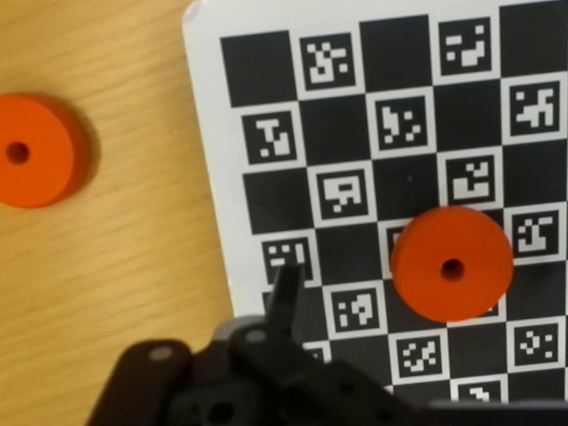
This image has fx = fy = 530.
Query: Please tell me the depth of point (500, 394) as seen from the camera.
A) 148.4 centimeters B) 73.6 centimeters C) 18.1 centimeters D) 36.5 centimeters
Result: C
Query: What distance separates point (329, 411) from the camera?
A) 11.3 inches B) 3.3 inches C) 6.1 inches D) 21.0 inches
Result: B
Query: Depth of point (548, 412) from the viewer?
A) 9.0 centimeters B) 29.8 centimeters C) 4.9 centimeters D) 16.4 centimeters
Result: A
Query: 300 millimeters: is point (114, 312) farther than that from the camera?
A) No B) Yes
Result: A
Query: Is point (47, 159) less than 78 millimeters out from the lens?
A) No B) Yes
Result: A
